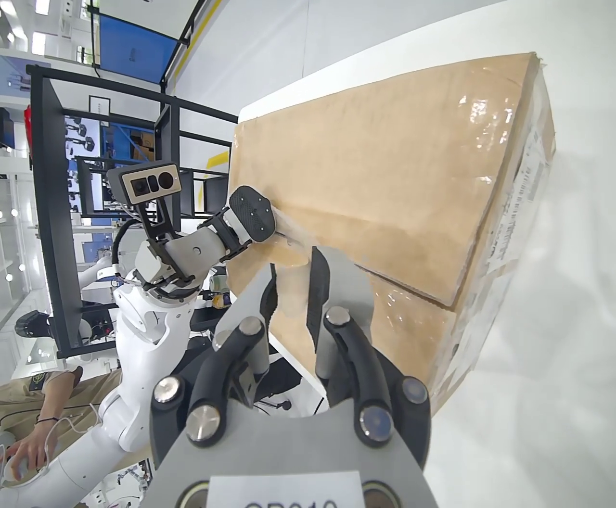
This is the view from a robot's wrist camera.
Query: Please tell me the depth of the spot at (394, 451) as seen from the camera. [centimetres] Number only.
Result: 6
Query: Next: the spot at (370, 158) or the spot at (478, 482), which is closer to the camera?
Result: spot at (370, 158)
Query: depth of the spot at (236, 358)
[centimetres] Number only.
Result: 7
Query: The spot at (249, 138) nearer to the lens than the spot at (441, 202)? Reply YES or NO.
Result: NO
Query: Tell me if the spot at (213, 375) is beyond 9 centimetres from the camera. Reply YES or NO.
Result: NO
